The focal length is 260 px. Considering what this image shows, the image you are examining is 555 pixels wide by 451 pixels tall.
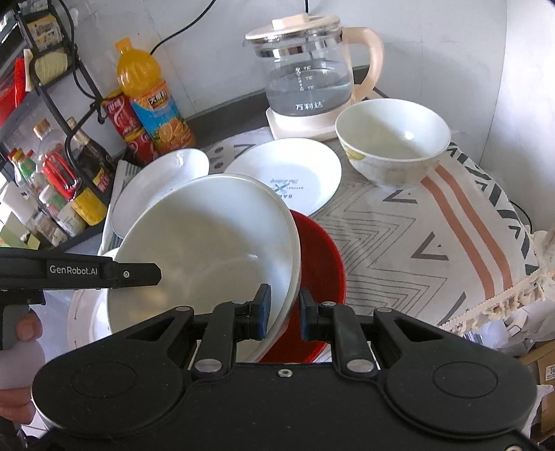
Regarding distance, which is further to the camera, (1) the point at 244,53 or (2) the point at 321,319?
(1) the point at 244,53

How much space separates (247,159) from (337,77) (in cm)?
18.6

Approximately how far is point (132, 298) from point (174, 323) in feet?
0.354

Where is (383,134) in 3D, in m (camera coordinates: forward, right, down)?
(0.343, 0.145, -0.139)

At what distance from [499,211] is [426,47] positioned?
19.19 inches

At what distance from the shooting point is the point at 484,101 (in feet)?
1.952

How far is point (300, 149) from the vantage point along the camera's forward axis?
0.369 metres

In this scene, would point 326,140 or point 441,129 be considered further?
point 326,140

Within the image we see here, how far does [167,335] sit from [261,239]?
0.119m

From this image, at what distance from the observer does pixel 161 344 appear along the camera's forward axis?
62 mm

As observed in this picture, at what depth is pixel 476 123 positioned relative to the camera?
2.194 feet

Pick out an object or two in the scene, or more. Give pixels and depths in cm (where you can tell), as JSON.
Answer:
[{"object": "large white ceramic bowl", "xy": [205, 250], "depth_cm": 20.1}, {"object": "red bowl", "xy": [317, 264]}]

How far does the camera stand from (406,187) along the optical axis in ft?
0.995

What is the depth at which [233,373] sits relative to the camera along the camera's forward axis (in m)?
0.054

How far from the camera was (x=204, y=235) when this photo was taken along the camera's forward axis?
198 millimetres

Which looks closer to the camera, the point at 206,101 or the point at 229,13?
the point at 229,13

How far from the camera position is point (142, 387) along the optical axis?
43mm

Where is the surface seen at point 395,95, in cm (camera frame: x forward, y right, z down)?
(56.4, 28.5, -34.5)
